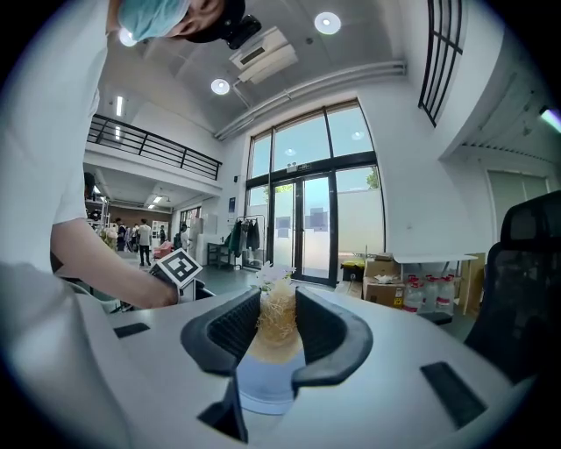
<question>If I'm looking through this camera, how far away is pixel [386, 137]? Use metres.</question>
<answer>About 1.794 metres</answer>
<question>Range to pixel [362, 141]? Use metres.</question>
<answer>About 2.271 metres</answer>
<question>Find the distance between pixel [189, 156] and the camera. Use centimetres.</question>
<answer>About 338.2 centimetres</answer>
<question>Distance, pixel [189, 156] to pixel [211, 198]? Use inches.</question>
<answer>About 63.5 inches</answer>
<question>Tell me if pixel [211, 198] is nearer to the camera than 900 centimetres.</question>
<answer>Yes</answer>
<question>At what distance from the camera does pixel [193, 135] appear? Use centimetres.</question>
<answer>About 339.6 centimetres</answer>
